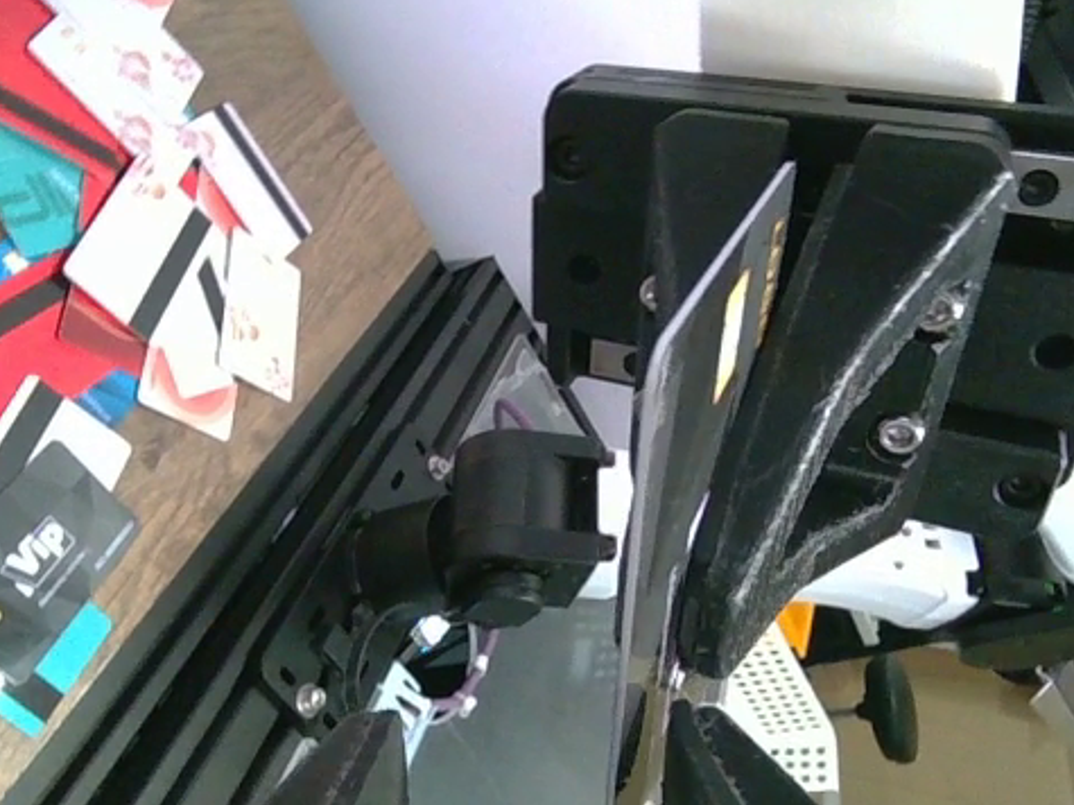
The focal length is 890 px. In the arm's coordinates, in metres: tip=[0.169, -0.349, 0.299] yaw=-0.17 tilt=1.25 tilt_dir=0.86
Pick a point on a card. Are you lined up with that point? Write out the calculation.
Card: pixel (690, 453)
Going straight down, the gripper lands: left of the picture
Offset right in the picture ≈ -0.006 m, after correcting for the viewing angle (in raw pixels, the point is right of the landing spot)
Offset up in the picture ≈ 0.027 m
Picture right, in the arm's axes = (cos(yaw), sin(yaw)) = (cos(-0.17), sin(-0.17)) = (0.986, -0.169)
Picture up, in the arm's axes = (-sin(yaw), cos(yaw)) = (0.169, 0.986)
Move = offset right × picture right + offset up × picture up = -0.006 × (0.986, -0.169) + 0.027 × (0.169, 0.986) = (-0.001, 0.028) m
Target = tip + move = (0.169, -0.349) + (-0.001, 0.028) = (0.168, -0.321) m
Distance to move = √((-0.001)² + 0.028²) = 0.028 m
Lined up (within 0.02 m)? 0.028 ≥ 0.02, so no
